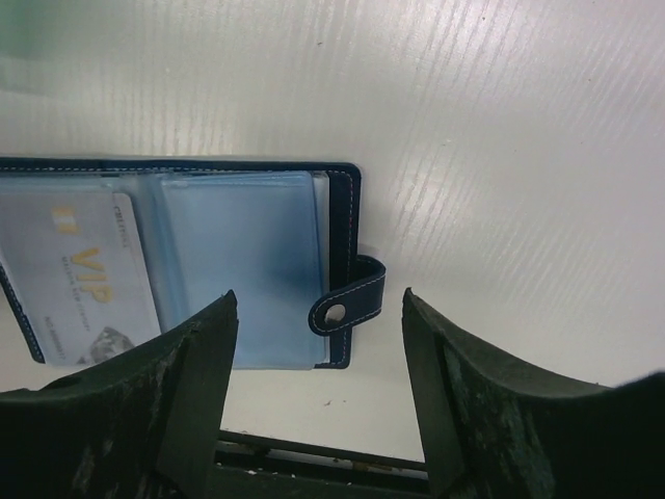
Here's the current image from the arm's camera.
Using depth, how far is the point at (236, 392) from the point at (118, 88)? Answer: 15.4 cm
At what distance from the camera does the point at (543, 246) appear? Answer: 18.4 cm
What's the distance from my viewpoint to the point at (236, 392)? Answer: 21.8 cm
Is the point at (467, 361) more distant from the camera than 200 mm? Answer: no
